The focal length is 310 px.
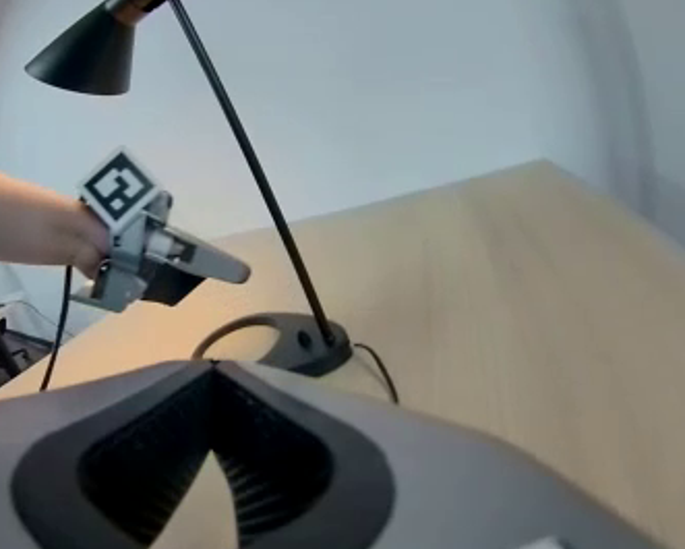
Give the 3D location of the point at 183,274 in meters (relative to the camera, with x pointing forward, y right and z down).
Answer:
(0.273, -0.149, 0.005)

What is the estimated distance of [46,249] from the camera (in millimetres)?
199

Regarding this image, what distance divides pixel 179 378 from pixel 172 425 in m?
0.015

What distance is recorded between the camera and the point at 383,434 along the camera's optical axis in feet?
0.257

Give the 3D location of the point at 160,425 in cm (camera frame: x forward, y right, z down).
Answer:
(7.0, -4.3, 4.1)

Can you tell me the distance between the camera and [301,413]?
8.2 centimetres

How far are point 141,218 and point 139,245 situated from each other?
25 mm

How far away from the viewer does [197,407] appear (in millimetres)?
89

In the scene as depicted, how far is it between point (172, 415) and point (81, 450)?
0.030 meters

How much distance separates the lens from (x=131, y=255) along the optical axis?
230 millimetres

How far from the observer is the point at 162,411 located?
70 mm

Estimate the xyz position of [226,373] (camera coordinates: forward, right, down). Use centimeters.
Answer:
(9.6, -3.5, 3.3)

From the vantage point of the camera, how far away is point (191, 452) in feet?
0.293

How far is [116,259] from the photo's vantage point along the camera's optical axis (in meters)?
0.226

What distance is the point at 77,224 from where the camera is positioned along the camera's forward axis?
0.684 ft
